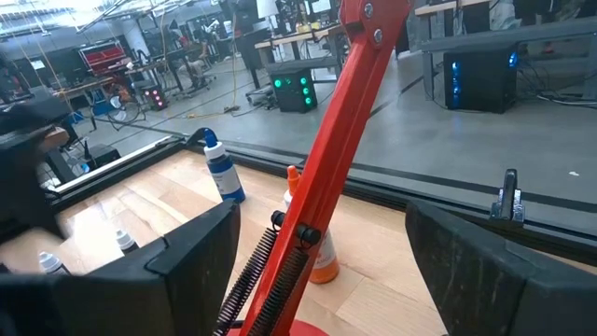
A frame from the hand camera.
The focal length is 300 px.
1. If I rotate the picture 90 degrees clockwise, is the gripper above or below the cap seen at (125, 241)?
below
2. From the camera's view, which of the two is not the leftmost: the bottle seen at (220, 164) or the cap seen at (125, 241)?
the bottle
